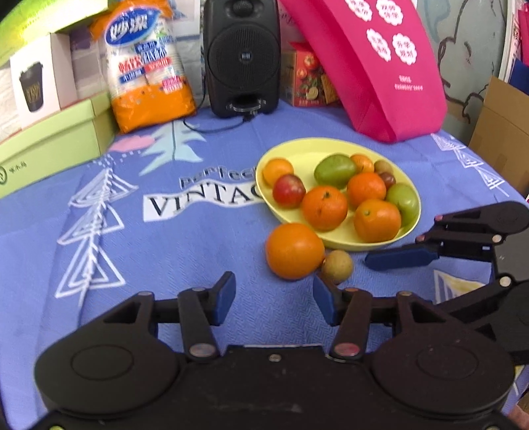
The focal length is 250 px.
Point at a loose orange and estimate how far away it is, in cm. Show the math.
Position in the image: (294, 250)
Edge pixels: (272, 272), (313, 231)
Span in pixels = √((313 - 272)² + (272 - 231)²) = 58 px
Actual span ≈ 4.4 cm
Depth = focal length · actual span / span in pixels = 250 · 4.4 / 58 = 19.0 cm
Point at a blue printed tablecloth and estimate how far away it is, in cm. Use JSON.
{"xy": [185, 244], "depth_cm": 21.2}
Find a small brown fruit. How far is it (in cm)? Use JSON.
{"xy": [337, 266], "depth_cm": 17.8}
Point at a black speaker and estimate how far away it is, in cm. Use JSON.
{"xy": [242, 56], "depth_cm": 34.7}
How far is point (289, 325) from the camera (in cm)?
16.5
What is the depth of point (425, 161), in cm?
35.5
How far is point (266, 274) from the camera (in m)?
0.197
